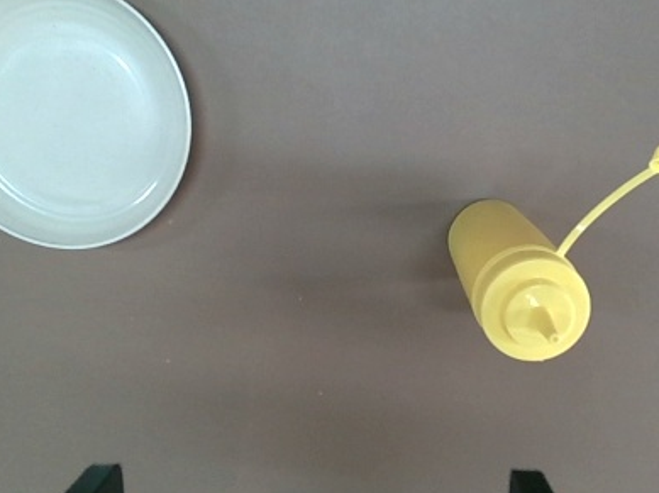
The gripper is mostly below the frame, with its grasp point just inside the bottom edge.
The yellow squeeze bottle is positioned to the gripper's right.
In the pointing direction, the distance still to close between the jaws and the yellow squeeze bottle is 0.19 meters.
